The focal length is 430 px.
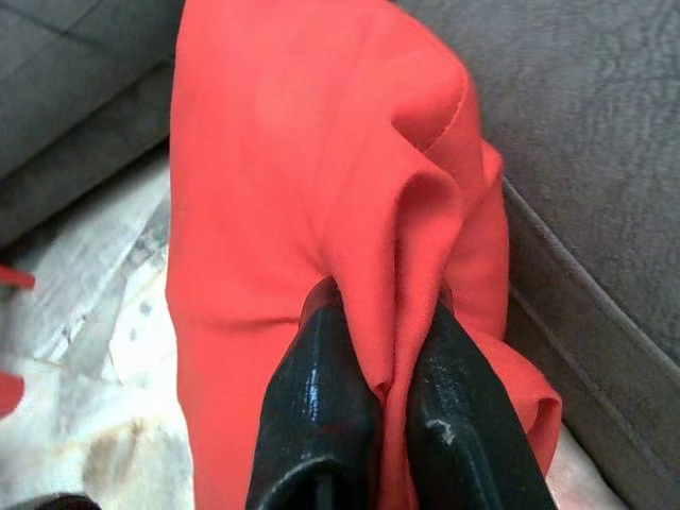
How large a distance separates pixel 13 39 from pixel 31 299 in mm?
539

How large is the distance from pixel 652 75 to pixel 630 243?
0.046 m

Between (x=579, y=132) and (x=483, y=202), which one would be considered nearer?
(x=483, y=202)

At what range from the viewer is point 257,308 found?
5.32 inches

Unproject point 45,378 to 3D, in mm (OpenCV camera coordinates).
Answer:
(-547, 231, 794)

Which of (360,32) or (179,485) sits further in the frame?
(179,485)

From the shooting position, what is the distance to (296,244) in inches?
4.77

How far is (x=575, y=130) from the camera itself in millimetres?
127

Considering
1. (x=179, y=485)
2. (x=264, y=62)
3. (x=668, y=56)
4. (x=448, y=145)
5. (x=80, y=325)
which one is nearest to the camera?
(x=448, y=145)

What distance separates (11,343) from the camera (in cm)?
88.2

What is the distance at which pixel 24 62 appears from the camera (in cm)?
66.1

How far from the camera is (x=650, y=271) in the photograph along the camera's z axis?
0.122m

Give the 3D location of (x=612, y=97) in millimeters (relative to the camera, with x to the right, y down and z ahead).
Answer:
(76, -44, 116)

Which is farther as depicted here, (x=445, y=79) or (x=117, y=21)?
(x=117, y=21)

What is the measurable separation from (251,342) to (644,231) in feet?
0.403

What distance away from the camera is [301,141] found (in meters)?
0.118

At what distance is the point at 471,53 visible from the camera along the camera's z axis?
16.0cm

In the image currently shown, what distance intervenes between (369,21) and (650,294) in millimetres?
114

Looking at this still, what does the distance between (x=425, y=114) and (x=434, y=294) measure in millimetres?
40

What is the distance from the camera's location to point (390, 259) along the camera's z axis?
6.5 cm

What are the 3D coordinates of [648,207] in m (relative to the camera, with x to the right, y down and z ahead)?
(0.087, -0.013, 0.118)

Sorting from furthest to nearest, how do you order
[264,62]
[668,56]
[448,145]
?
[264,62] > [668,56] > [448,145]

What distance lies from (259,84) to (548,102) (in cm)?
9.5
